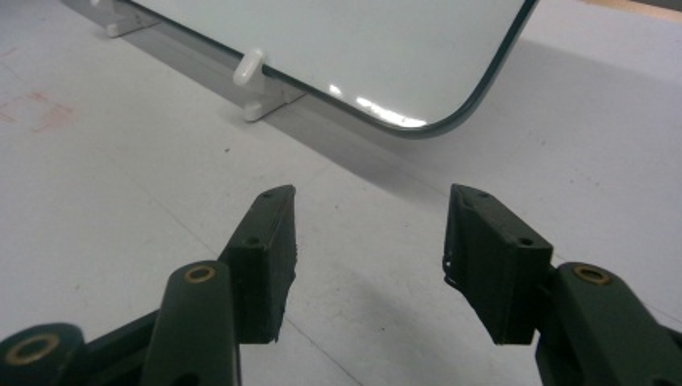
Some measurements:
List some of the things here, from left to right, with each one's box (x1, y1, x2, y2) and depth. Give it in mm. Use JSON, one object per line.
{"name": "glass panel", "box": [137, 0, 536, 132], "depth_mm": 158}
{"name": "white plastic holder", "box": [233, 50, 304, 122], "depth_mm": 205}

